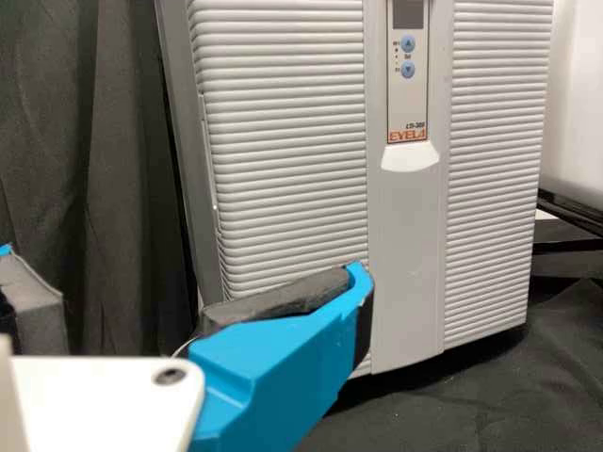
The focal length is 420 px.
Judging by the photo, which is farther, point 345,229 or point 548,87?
point 548,87

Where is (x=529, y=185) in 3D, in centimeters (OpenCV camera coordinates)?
(23.2, -3.7, 42.8)

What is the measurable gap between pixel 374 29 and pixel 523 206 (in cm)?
23.9

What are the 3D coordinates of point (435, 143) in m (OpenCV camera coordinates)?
(0.119, -0.069, 0.369)

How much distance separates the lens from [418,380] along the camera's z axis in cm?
44.4

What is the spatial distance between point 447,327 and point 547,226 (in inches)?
13.47

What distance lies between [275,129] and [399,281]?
0.180 meters

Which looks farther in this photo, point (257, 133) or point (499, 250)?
point (499, 250)

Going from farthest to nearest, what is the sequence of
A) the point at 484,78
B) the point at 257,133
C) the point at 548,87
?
the point at 548,87
the point at 484,78
the point at 257,133

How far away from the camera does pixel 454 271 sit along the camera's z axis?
41.4 centimetres

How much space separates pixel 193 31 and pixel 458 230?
28.6 centimetres

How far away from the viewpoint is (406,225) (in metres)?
0.377

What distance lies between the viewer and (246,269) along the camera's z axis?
33.7 centimetres

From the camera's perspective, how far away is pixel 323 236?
351mm

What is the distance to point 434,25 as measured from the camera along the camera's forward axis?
1.125 ft

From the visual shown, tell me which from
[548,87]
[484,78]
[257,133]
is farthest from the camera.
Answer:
[548,87]

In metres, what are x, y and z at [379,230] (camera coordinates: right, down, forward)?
(0.070, 0.006, 0.368)

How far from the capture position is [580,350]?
0.457 meters

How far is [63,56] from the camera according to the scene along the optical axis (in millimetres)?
562

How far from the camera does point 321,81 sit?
31.9 cm

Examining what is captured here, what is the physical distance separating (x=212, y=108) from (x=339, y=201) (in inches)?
4.84

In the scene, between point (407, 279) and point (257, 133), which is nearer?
point (257, 133)

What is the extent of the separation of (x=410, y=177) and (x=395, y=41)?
0.359ft
